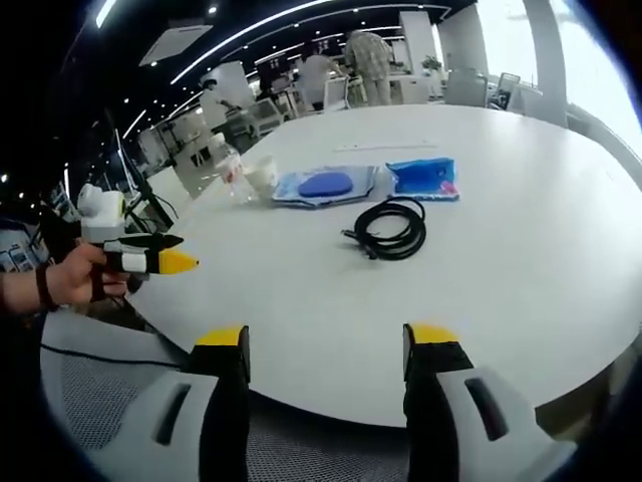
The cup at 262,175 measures 5.9 cm across.
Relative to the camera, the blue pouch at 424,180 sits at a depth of 33.2 cm.
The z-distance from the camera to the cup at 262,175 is 39.3 cm.
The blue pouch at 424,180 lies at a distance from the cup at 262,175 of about 30.5 cm.
